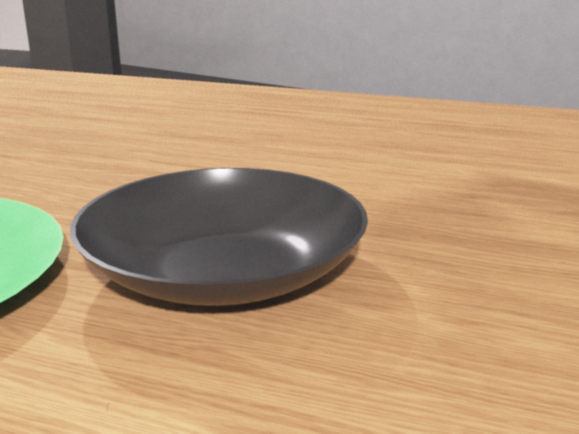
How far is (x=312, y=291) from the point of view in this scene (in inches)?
14.85

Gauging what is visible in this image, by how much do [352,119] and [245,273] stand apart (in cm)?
38.0

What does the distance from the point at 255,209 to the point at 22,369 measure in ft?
0.629

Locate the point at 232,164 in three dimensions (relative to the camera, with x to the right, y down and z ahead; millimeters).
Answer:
(-50, -46, 587)

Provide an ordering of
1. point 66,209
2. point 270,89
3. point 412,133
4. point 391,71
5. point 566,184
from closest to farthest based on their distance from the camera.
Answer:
point 66,209 < point 566,184 < point 412,133 < point 270,89 < point 391,71

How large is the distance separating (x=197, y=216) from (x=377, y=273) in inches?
5.11

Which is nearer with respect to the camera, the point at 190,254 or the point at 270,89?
the point at 190,254

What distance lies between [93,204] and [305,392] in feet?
0.618

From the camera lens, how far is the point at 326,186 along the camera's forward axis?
1.430ft

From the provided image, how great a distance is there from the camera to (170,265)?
0.399m

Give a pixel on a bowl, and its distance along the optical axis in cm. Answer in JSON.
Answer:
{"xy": [218, 233], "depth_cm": 44.0}

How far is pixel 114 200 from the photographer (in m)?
0.423

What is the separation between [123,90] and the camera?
865mm

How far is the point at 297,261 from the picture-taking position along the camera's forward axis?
40.3 cm

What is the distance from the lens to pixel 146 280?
31.7cm

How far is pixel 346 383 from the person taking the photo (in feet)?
0.984

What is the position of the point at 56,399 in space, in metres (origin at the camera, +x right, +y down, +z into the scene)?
(-0.101, 0.079, 0.290)

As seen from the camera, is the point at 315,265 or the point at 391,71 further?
the point at 391,71
